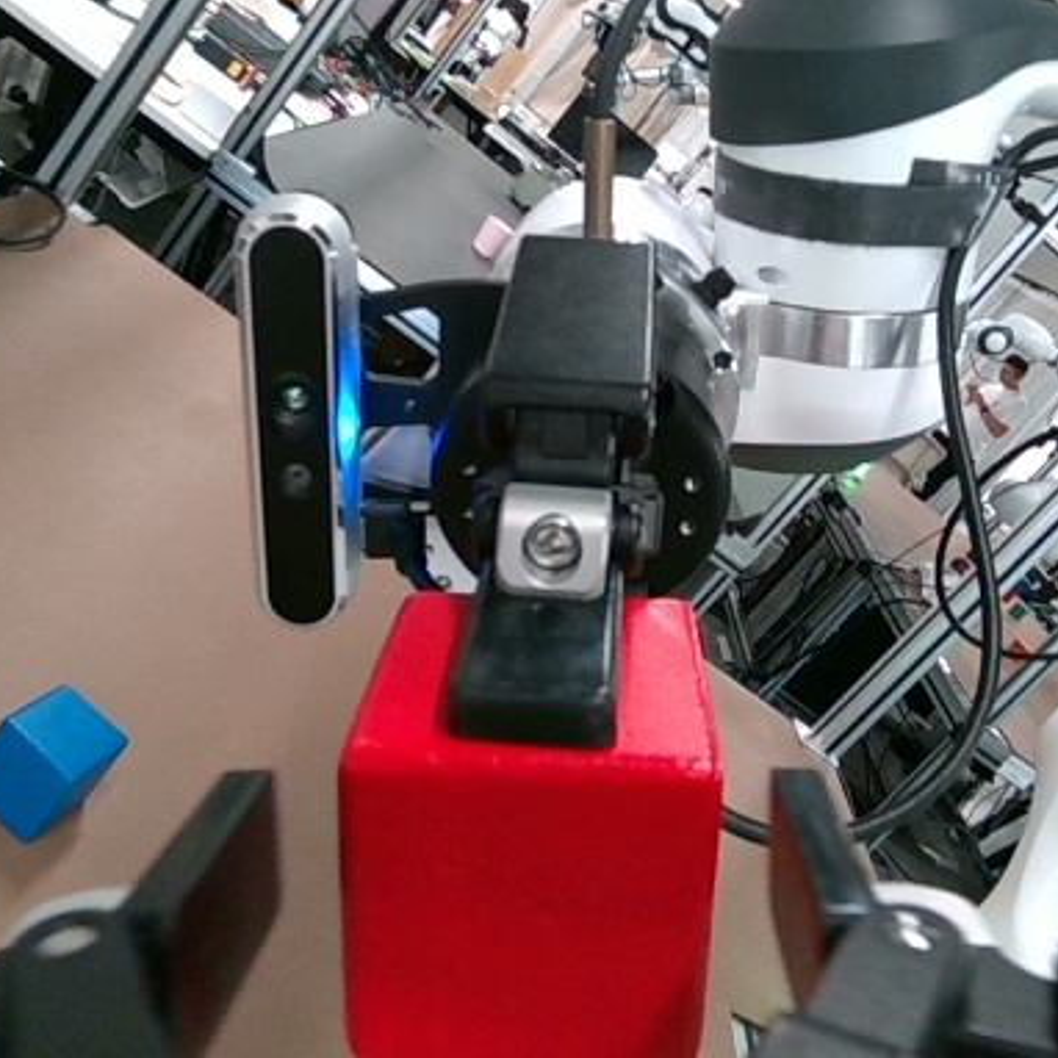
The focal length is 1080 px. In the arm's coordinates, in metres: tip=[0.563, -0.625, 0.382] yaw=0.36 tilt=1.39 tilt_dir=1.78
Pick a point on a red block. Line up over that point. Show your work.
Red block: pixel (530, 884)
Going straight down, the gripper lands at: (522, 811)
Offset right in the picture ~ -0.004 m
Offset up in the picture ~ -0.026 m
Picture right, in the arm's axes = (cos(yaw), sin(yaw)) = (cos(0.36), sin(0.36)) = (0.936, 0.352)
Picture up, in the arm's axes = (-sin(yaw), cos(yaw)) = (-0.352, 0.936)
Move = offset right * picture right + offset up * picture up = -0.004 * (0.936, 0.352) + (-0.026) * (-0.352, 0.936) = (0.005, -0.026) m
Target = tip + move = (0.563, -0.625) + (0.005, -0.026) = (0.568, -0.651) m
Length of the move = sqrt(0.005**2 + (-0.026)**2) = 0.026 m
Lined up to begin with (within 0.02 m)? 0.026 >= 0.02, so no
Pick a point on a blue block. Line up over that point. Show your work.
Blue block: pixel (56, 746)
Going straight down, the gripper lands at: (522, 811)
Offset right in the picture ~ -0.068 m
Offset up in the picture ~ 0.301 m
Picture right, in the arm's axes = (cos(yaw), sin(yaw)) = (cos(0.36), sin(0.36)) = (0.936, 0.352)
Picture up, in the arm's axes = (-sin(yaw), cos(yaw)) = (-0.352, 0.936)
Move = offset right * picture right + offset up * picture up = -0.068 * (0.936, 0.352) + 0.301 * (-0.352, 0.936) = (-0.170, 0.258) m
Target = tip + move = (0.563, -0.625) + (-0.170, 0.258) = (0.393, -0.367) m
Length of the move = sqrt((-0.170)**2 + 0.258**2) = 0.309 m
Lined up to begin with (within 0.02 m)? 0.309 >= 0.02, so no
